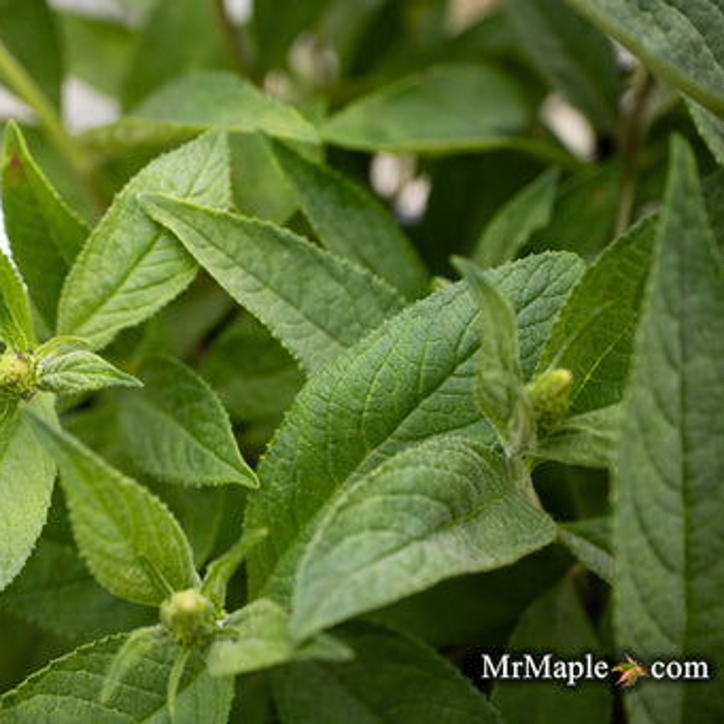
Which has the larger depth value, the green leaf at 387,404 or the surface at 538,11?
surface at 538,11

Please tell me the depth of the green stem at 631,149 as seen from the camera. Use centimeters. Roughly is fine. Just the number.
45

Which is nearer in depth, the plant stem at 26,94 or the surface at 353,527?
surface at 353,527

Please tell me the depth of the surface at 187,183 as seen from the camera. Use centimeters. Roughly is fine. Just the number.
34

Work out how far the surface at 442,612 is from the camera's viewpoint. Use centimeters. Roughly is fine. Just the number.
38

how far apart the surface at 442,612 and the green leaf at 387,404
Use centimeters. Roughly is fine. Just the number.
8

